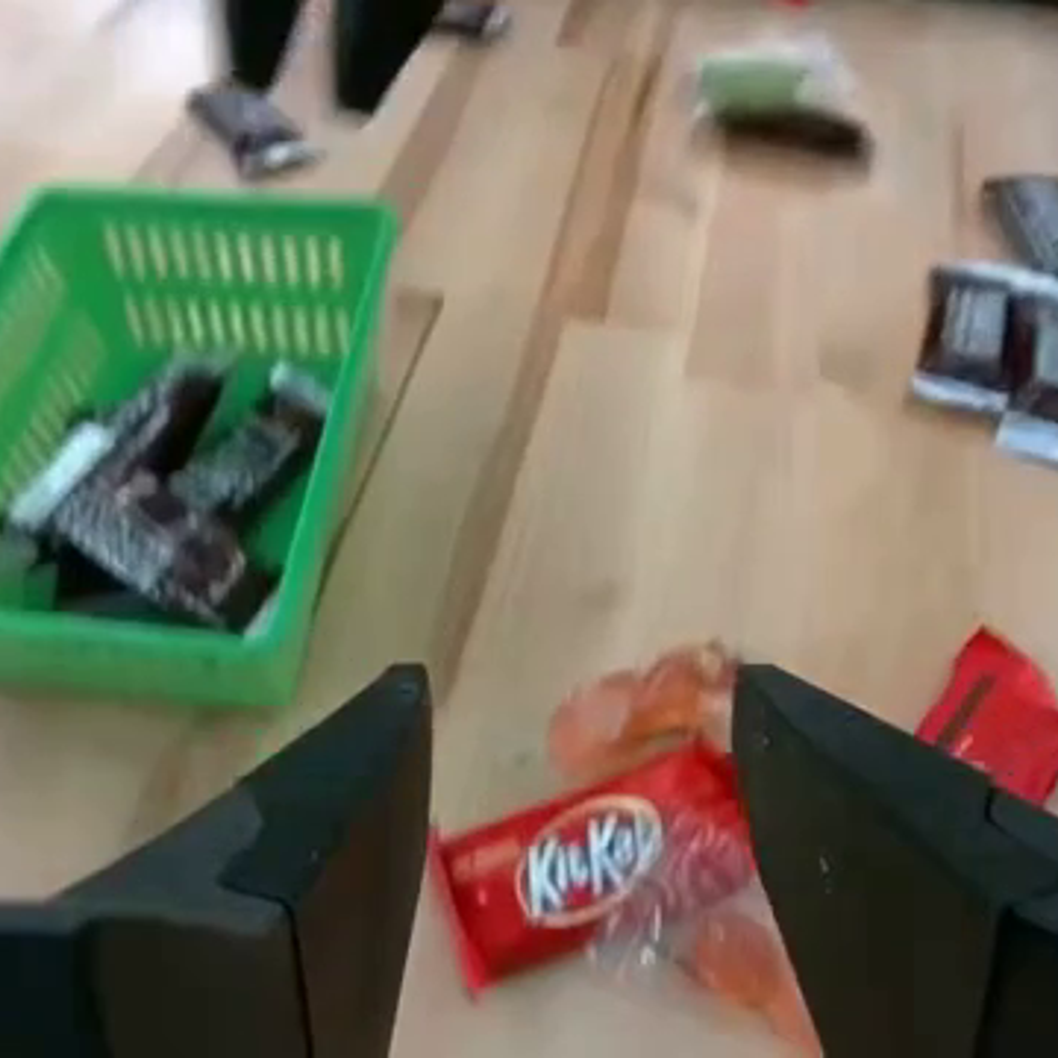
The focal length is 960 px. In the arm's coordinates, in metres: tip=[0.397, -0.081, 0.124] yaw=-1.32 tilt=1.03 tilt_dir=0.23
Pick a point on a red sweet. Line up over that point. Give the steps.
Red sweet: at (586, 862)
Spot straight below the gripper: (527, 976)
Offset right in the image: about 0.013 m
Offset up in the image: about 0.022 m
Image right, in the arm's axes = (cos(yaw), sin(yaw)) = (cos(-1.32), sin(-1.32)) = (0.248, -0.969)
Image up, in the arm's axes = (-sin(yaw), cos(yaw)) = (0.969, 0.248)
Move = offset right * image right + offset up * image up = 0.013 * (0.248, -0.969) + 0.022 * (0.969, 0.248) = (0.025, -0.007) m
Target = tip + move = (0.397, -0.081) + (0.025, -0.007) = (0.422, -0.088) m
Length of the move = sqrt(0.025^2 + (-0.007)^2) = 0.026 m
Already lined up (within 0.02 m)? 0.026 >= 0.02, so no
